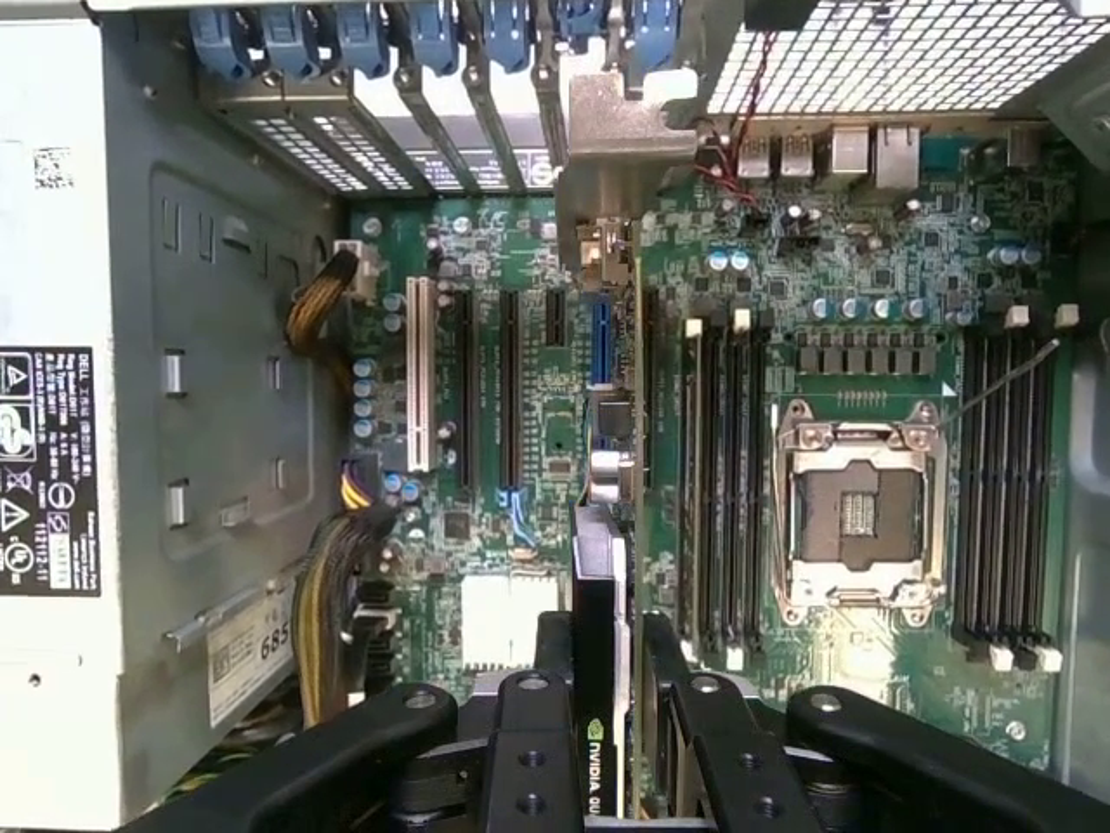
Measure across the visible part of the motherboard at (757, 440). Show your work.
Actual span: about 31.7 cm
Endpoints: (351, 421), (1063, 455)
Span in the image = sqrt((1063 - 351)^2 + (455 - 421)^2) = 713 px
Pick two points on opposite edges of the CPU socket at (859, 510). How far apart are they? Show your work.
Actual span: about 8.2 cm
Endpoints: (858, 604), (861, 421)
Span in the image = sqrt((861 - 858)^2 + (604 - 421)^2) = 183 px
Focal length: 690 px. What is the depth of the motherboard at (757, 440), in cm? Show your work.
Distance from the camera = focal length * actual span / span in the image = 690 * 31.7 / 713 = 30.7 cm
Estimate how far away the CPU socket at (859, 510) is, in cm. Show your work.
Distance from the camera = focal length * actual span / span in the image = 690 * 8.2 / 183 = 30.9 cm
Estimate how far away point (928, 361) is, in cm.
29.4
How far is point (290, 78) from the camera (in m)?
0.20
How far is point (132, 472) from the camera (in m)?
0.18
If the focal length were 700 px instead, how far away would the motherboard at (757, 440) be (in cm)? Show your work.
Distance from the camera = focal length * actual span / span in the image = 700 * 31.7 / 713 = 31.1 cm
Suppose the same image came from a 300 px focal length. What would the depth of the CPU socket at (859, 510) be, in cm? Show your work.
Distance from the camera = focal length * actual span / span in the image = 300 * 8.2 / 183 = 13.4 cm
